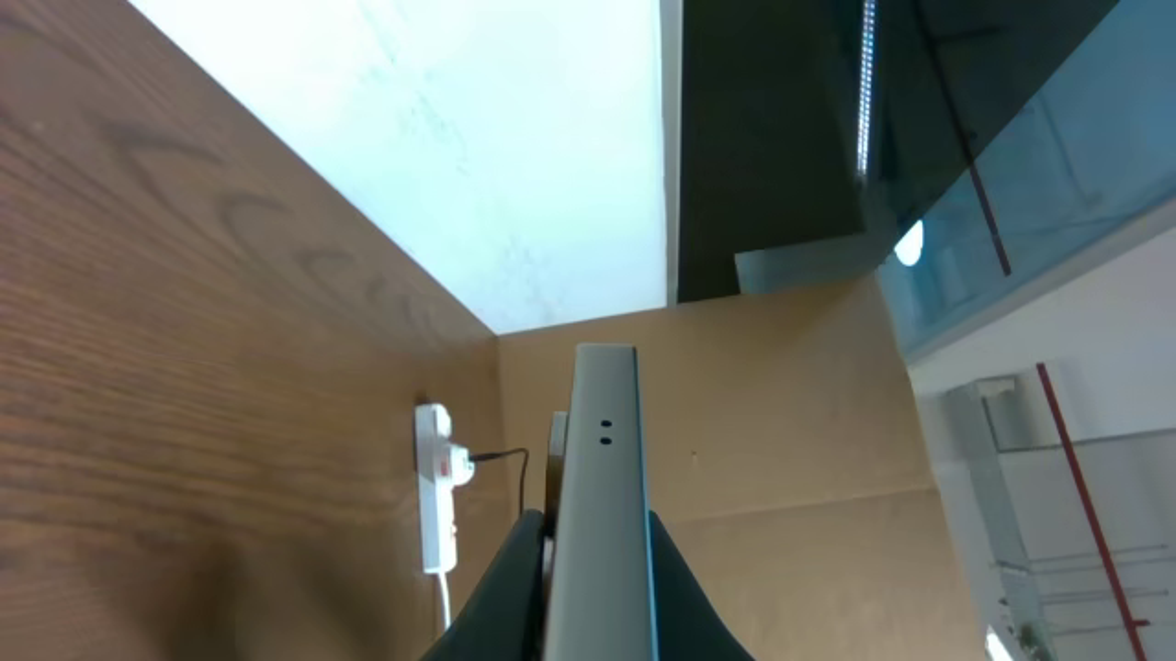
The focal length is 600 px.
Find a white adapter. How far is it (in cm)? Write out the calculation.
Location: (443, 458)
Opposite edges: (444, 410), (444, 571)
Size in the image = 571 - 410 = 161 px
Actual size: about 20.0 cm
Distance = focal length * actual size / size in the image = 600 * 20.0 / 161 = 74.5 cm
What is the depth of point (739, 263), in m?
1.107
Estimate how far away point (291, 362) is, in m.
0.515
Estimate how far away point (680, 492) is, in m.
1.095
